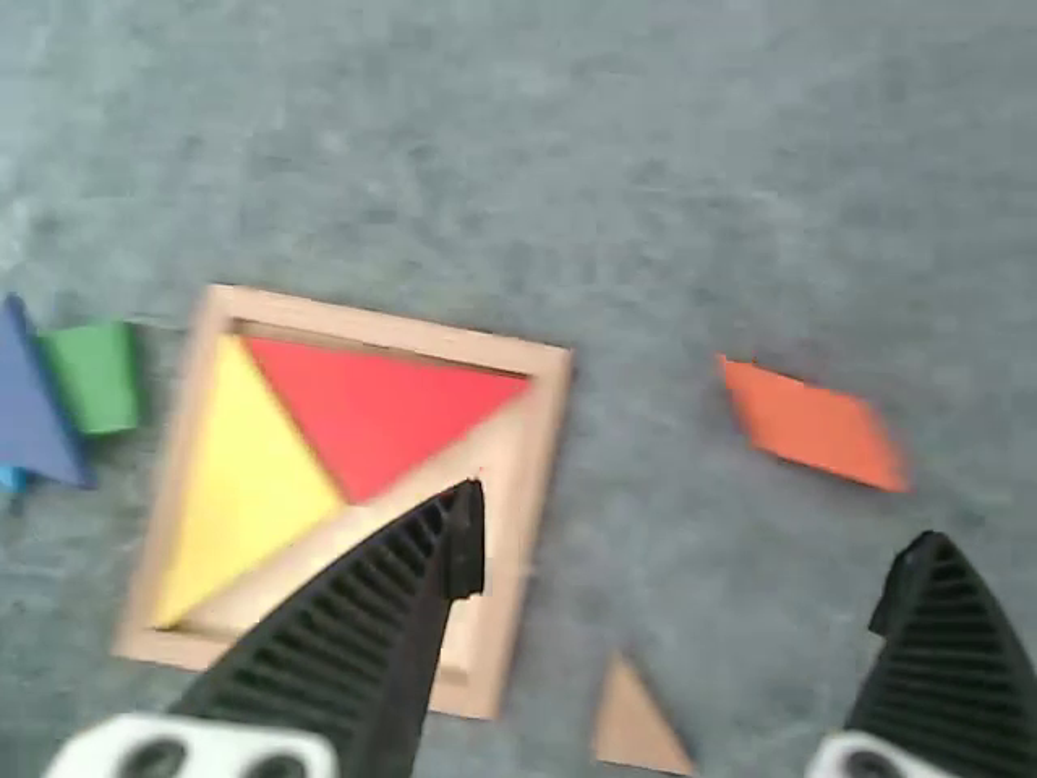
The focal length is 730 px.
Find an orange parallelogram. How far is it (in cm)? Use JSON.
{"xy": [810, 425], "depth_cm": 24.7}
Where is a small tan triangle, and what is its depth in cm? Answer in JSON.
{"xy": [632, 720], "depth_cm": 24.3}
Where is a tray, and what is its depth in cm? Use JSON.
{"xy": [543, 470], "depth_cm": 24.8}
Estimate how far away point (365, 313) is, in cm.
25.3
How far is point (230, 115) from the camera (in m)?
0.264
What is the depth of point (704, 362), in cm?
25.4
